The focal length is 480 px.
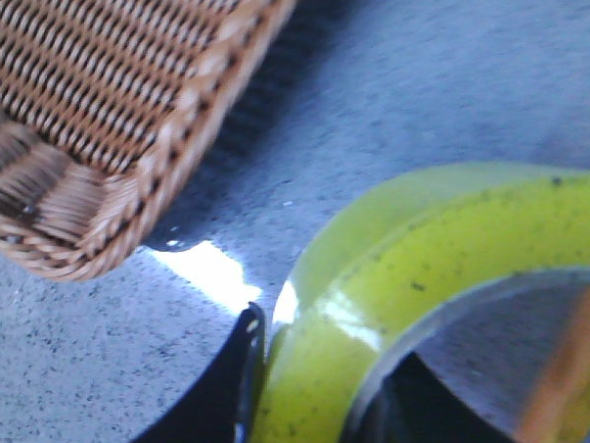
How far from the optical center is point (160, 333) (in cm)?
25.5

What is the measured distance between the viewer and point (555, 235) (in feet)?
0.23

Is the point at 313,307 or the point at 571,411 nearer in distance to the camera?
the point at 313,307

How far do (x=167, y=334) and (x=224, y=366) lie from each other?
18.1 cm

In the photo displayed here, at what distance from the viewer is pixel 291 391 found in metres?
0.07

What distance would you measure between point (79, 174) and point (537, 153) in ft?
0.75

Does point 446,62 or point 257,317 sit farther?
point 446,62

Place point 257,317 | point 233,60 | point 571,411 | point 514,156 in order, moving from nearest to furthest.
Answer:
point 257,317 < point 571,411 < point 233,60 < point 514,156

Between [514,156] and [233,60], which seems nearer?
[233,60]

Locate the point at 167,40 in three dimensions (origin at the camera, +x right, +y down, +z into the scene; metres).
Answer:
(-0.066, -0.093, 0.246)

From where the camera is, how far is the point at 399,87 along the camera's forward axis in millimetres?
248

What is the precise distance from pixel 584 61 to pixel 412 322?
23.4 cm

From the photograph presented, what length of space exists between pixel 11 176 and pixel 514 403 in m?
0.26

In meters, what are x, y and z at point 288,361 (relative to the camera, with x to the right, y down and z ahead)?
(-0.001, 0.022, 0.075)

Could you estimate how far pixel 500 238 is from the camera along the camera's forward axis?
0.231ft

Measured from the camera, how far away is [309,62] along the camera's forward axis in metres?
0.25

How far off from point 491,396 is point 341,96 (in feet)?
0.55

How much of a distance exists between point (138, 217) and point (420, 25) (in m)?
0.17

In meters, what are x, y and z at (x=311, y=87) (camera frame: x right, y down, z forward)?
(0.009, -0.070, 0.251)

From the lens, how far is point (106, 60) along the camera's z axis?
0.25 metres

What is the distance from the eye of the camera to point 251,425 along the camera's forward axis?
0.234ft

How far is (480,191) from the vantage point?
7.1 centimetres

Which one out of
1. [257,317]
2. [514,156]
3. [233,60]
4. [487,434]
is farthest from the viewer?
[514,156]
